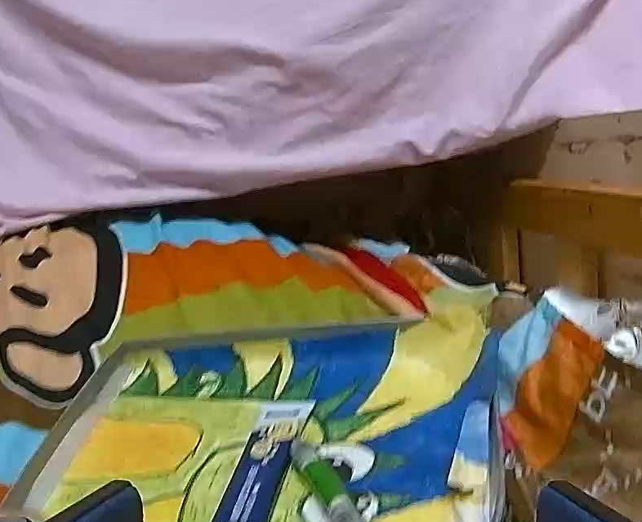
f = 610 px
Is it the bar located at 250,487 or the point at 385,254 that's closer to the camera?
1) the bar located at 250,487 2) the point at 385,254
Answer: 1
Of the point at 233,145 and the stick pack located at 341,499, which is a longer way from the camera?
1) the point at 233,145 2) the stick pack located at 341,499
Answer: 1
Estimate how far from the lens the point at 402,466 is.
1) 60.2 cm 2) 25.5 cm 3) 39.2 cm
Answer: 3
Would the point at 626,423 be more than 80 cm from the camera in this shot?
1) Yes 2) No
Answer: 2
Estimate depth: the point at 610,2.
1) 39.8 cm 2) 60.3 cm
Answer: 2
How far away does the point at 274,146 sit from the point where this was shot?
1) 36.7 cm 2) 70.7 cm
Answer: 2
